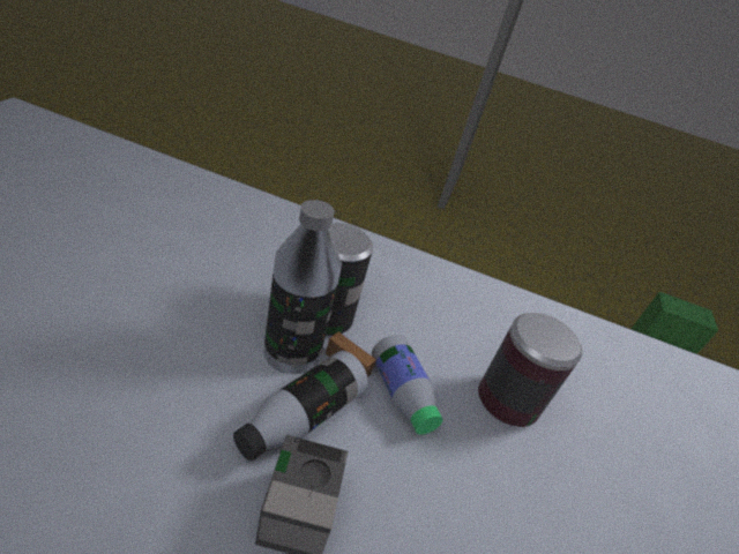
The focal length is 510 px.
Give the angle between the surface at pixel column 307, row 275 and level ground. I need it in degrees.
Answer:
64 degrees
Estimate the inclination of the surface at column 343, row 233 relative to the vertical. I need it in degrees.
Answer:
90 degrees
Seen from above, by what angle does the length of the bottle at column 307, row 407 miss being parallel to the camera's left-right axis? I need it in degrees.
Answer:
47 degrees
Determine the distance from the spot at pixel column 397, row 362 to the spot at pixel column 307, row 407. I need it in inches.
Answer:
4.5 inches
